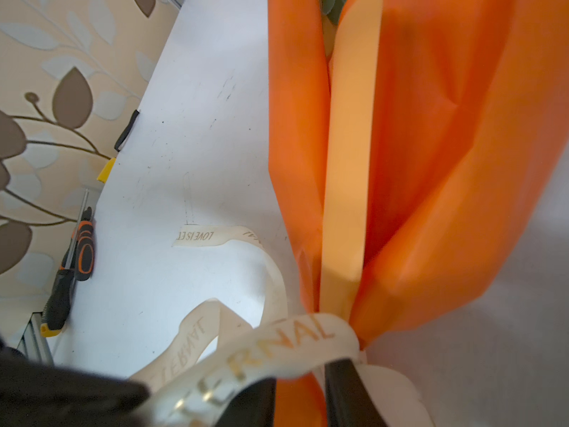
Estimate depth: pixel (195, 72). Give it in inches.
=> 15.8 inches or so.
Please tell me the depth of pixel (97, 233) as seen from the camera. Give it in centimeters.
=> Approximately 45.3 centimeters.
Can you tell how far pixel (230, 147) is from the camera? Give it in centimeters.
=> Pixel (230, 147) sits about 28.4 centimeters away.
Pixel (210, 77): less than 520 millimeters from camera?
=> Yes
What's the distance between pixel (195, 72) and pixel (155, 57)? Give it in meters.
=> Around 0.283 meters.
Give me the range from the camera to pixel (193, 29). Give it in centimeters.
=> 46.7 centimeters from the camera.
